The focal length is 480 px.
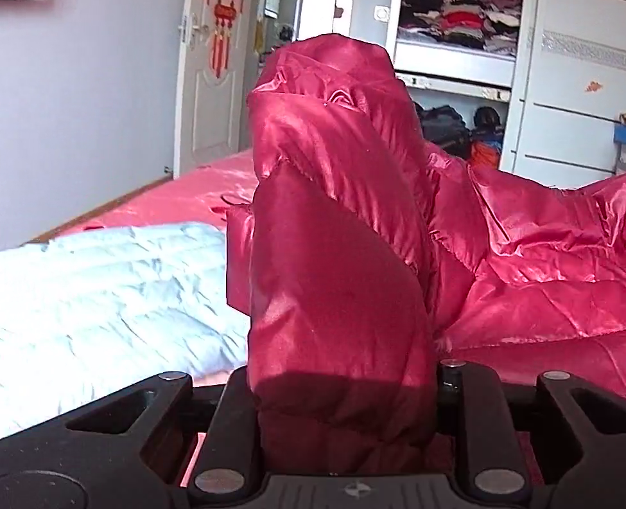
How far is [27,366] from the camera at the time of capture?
27.8 centimetres

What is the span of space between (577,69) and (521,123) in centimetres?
43.9

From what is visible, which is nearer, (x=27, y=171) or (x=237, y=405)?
(x=237, y=405)

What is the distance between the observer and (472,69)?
2.29m

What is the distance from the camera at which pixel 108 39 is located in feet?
5.84

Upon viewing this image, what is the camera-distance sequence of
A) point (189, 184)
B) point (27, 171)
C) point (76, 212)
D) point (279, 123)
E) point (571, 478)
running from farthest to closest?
1. point (76, 212)
2. point (27, 171)
3. point (189, 184)
4. point (279, 123)
5. point (571, 478)

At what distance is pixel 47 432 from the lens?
0.07 meters

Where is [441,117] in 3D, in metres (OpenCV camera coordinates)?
(0.725, -0.780, 2.562)

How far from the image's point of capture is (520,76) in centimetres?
218.4

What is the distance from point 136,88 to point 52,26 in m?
0.65

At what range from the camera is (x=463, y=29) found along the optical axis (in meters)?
2.27

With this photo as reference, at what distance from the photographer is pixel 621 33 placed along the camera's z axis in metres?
1.93

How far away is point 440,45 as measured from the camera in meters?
2.29

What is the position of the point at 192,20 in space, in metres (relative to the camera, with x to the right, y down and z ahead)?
(-0.669, -1.238, 2.279)

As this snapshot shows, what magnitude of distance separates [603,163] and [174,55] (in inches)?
94.13

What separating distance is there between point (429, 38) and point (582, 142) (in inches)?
39.34

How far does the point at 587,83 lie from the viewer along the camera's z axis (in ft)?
6.82

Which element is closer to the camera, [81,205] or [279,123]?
[279,123]

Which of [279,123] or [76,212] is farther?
[76,212]

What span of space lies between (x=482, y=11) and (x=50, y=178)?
2286mm

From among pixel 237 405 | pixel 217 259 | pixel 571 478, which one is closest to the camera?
pixel 571 478

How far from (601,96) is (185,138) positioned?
2.29m

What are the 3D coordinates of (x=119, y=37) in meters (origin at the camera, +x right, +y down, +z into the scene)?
(-0.889, -0.949, 1.851)
